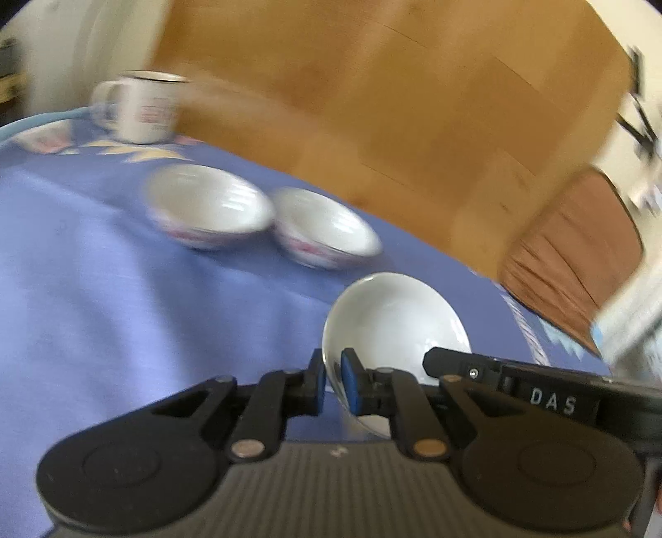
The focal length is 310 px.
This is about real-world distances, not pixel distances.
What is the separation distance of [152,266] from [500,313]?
0.40 meters

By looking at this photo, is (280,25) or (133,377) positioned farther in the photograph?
(280,25)

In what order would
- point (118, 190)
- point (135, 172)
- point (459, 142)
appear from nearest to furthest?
1. point (118, 190)
2. point (135, 172)
3. point (459, 142)

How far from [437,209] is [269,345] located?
389 millimetres

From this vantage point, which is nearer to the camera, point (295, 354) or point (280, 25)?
point (295, 354)

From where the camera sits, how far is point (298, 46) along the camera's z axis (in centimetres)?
34.2

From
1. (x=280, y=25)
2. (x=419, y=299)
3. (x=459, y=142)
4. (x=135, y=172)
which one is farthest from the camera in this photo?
(x=459, y=142)

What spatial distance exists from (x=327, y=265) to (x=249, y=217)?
72mm

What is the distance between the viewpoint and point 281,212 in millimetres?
232

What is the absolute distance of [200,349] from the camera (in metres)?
0.16

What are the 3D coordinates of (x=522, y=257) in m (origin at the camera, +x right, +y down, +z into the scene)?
(0.340, -0.048, 0.497)

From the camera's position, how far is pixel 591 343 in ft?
1.71

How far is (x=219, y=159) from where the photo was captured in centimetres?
34.3

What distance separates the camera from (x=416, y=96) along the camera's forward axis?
0.38m

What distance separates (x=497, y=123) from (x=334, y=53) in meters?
0.26

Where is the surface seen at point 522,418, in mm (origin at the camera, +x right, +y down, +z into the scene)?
(46, 34, 61)

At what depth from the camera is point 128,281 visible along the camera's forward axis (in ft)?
0.53

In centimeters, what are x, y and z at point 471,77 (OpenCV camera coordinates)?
(19.3, -29.8, 34.3)

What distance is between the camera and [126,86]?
243 mm

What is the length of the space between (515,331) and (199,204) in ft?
1.29

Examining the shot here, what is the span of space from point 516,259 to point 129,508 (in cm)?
60.0

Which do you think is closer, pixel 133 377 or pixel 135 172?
pixel 133 377

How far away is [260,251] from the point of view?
0.801ft
